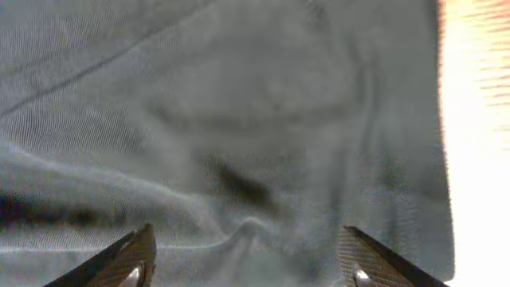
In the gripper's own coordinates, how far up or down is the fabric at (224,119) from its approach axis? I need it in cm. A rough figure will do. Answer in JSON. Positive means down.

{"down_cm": -3}

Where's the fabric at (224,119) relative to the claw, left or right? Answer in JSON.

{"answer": "left"}

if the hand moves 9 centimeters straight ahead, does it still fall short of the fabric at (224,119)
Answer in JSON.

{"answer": false}

